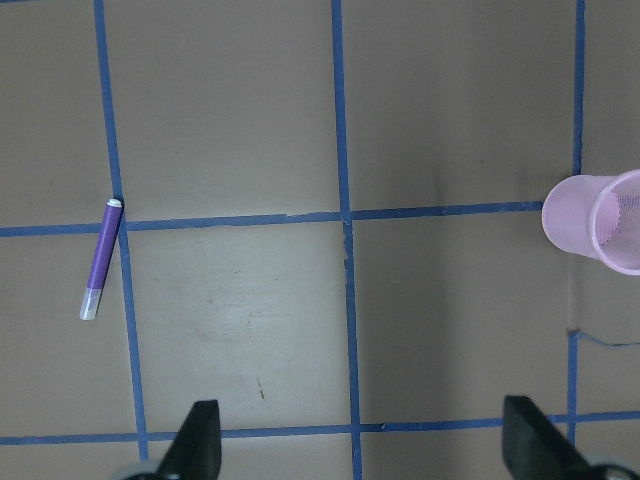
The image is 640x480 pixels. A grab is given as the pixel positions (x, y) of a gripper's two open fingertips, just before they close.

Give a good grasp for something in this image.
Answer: [[87, 255], [119, 265]]

